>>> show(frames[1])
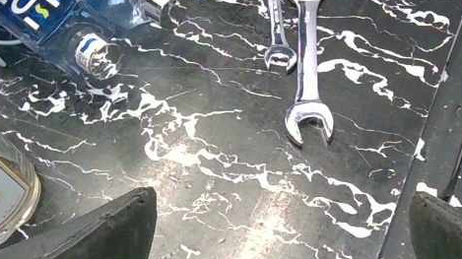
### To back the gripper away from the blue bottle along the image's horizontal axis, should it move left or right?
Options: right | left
right

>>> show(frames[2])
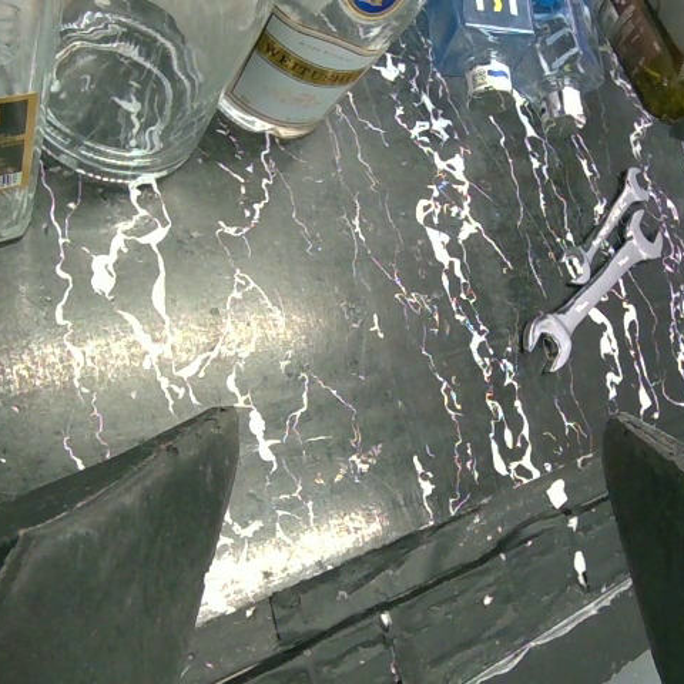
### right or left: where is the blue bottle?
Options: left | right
right

